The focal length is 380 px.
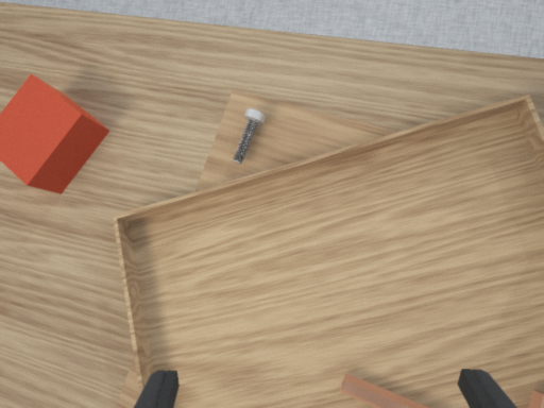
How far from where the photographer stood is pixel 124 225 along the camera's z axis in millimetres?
208

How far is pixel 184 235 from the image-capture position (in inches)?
8.12

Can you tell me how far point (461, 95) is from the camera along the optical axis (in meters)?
0.19

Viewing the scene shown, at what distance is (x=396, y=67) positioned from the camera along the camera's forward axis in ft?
0.67

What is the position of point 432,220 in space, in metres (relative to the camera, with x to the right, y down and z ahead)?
(0.078, 0.008, 0.183)

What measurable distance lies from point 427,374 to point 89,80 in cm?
25.3

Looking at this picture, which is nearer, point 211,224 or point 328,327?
point 328,327

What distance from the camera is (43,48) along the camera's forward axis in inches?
9.92

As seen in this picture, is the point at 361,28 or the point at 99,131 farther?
the point at 361,28

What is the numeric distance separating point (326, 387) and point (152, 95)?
0.620ft

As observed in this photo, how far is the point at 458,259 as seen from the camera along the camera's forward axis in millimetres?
178

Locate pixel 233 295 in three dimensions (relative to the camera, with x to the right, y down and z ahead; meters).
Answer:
(-0.020, 0.048, 0.196)

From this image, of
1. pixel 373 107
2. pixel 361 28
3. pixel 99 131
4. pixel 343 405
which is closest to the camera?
pixel 343 405

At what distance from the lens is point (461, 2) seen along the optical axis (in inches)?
41.14

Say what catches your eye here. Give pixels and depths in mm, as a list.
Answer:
- bolt [248,133]: 203 mm
- block [47,136]: 208 mm
- tray [351,271]: 186 mm

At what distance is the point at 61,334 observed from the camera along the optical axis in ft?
0.71

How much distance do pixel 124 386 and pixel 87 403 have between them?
24mm

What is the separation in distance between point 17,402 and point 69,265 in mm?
81
